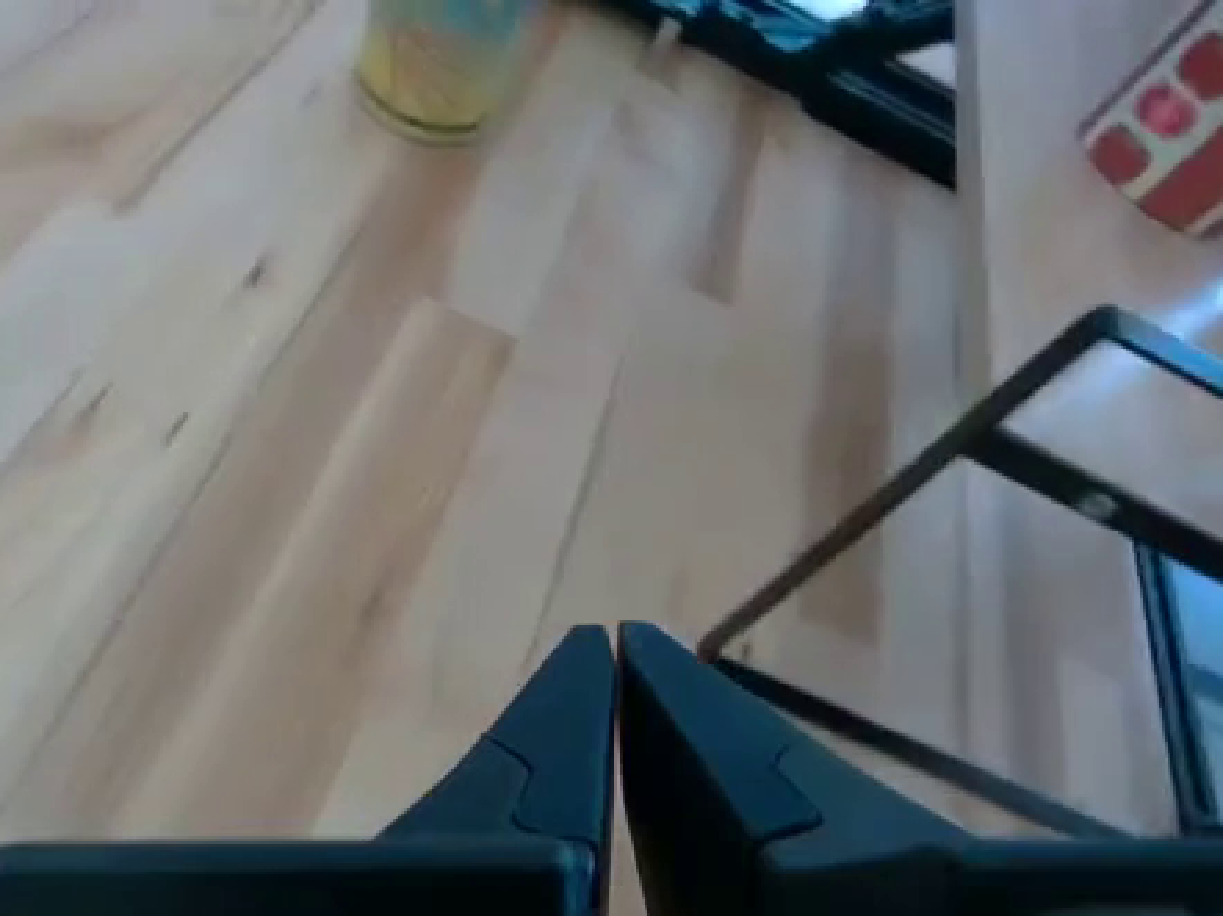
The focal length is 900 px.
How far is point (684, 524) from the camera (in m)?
0.35
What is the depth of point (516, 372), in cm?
36.1
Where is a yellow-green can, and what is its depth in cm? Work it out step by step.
Pixel: (444, 45)
Opposite edges: (358, 70), (513, 70)
Span in pixels = 513 − 358 = 155 px
Physical span ≈ 7.1 cm
Distance = focal length × physical span / span in pixels = 900 × 7.1 / 155 = 41.2 cm
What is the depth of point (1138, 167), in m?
0.29
